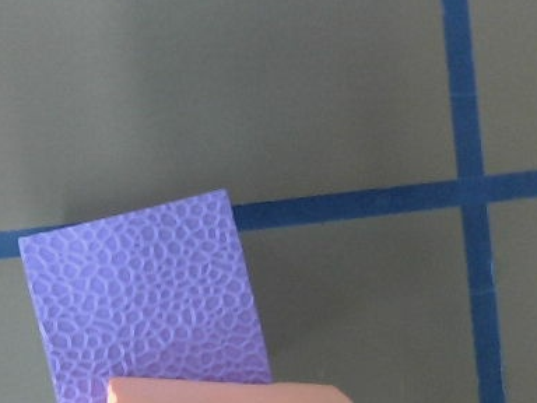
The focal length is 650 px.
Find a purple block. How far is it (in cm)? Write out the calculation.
Location: (140, 293)
Edge pixels: (43, 341), (251, 291)
Size in the image = sqrt((251 - 43)^2 + (341 - 291)^2) = 214 px
True size: about 5.9 cm
Distance from the camera = focal length * true size / size in the image = 650 * 5.9 / 214 = 17.9 cm
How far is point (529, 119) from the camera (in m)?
0.241
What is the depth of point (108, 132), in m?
0.238
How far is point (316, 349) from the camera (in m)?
0.242
